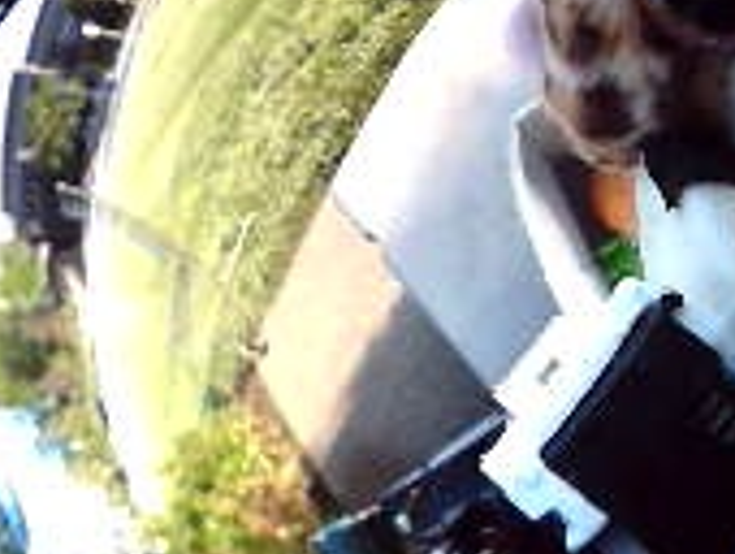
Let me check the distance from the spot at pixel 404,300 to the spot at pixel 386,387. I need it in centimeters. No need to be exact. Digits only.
38
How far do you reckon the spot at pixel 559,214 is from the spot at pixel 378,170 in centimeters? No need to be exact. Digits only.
33
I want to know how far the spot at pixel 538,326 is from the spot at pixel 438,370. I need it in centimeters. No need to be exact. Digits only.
81
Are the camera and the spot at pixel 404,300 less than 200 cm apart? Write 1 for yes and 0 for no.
1
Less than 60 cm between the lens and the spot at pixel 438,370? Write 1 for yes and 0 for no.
0
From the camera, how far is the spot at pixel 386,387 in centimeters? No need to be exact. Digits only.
129
